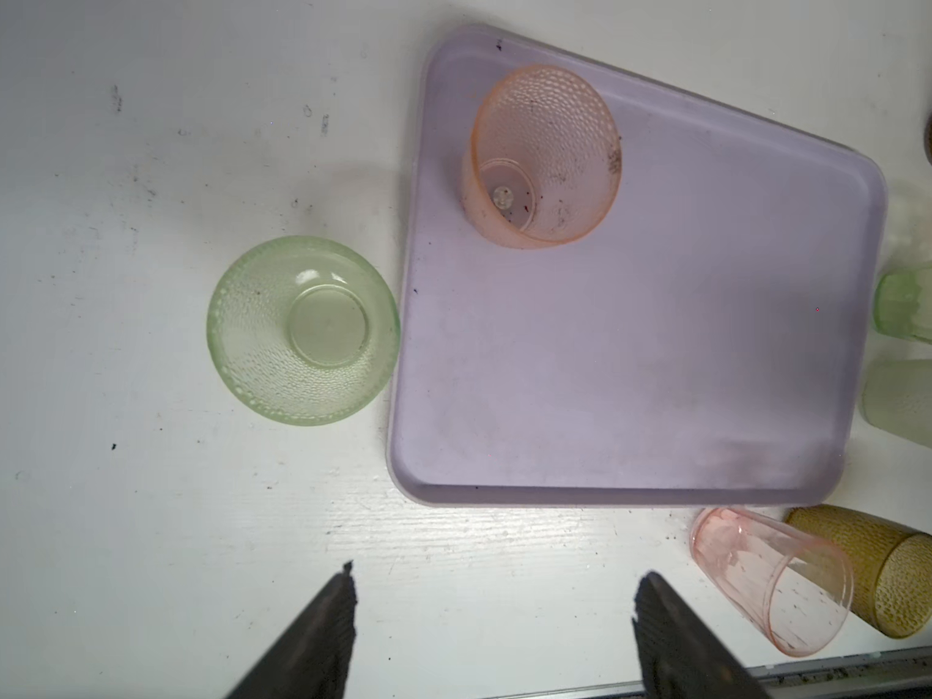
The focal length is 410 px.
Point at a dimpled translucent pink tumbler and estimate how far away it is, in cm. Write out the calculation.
Location: (754, 546)
Endpoints: (736, 606), (808, 534)
Size in pixels = √((808 - 736)² + (606 - 534)²) = 102 px
Actual size ≈ 6.4 cm
Depth = focal length · actual size / size in pixels = 410 · 6.4 / 102 = 25.7 cm
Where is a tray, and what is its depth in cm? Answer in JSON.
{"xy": [636, 365], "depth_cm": 29.9}
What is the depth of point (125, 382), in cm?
21.9
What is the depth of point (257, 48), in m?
0.22
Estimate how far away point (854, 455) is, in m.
0.37
